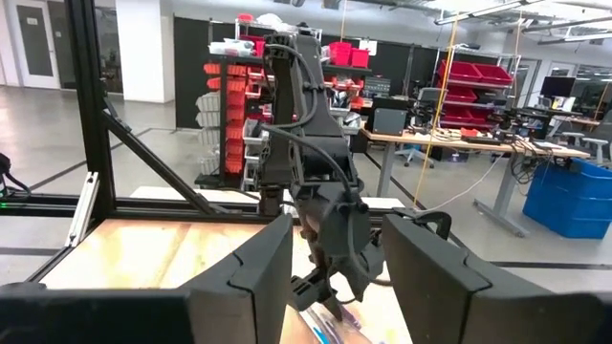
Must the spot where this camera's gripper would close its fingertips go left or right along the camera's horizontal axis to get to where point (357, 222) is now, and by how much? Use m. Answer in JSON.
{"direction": "right", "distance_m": 0.047}

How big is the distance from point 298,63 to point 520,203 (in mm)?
3836

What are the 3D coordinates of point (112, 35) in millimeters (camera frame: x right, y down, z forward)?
(-3145, -2221, 4911)

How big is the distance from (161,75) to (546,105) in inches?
243.61

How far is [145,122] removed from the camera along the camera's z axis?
4680 millimetres

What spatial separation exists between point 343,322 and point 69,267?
462 mm

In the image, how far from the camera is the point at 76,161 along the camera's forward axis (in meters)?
3.18

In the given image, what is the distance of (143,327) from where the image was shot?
35 mm

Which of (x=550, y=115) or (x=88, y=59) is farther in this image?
(x=550, y=115)

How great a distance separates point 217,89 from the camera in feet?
9.02

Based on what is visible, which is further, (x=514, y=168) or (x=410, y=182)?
(x=410, y=182)

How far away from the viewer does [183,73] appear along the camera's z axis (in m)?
4.45

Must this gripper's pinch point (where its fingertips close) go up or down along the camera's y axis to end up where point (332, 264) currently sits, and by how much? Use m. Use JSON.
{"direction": "down", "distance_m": 0.106}

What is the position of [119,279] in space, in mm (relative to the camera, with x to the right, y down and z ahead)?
(-305, 172, 494)

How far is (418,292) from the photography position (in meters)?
0.08

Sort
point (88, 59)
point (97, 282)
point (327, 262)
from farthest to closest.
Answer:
point (88, 59), point (97, 282), point (327, 262)

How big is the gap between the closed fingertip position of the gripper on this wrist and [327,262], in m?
0.34

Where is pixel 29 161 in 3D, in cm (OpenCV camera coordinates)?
(-277.5, -11.3, 303.5)

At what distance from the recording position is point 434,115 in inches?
115.52

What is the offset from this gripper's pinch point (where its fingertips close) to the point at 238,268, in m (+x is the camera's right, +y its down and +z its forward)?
(-0.025, 0.002, -0.043)

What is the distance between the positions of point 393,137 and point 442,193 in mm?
1535

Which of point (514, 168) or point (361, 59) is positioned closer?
point (361, 59)

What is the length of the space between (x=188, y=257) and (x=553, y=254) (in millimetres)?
2903

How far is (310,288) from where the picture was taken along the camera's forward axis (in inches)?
16.41

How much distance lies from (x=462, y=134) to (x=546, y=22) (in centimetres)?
403.8

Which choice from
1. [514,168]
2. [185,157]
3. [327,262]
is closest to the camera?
[327,262]

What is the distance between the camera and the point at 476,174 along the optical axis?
168.78 inches
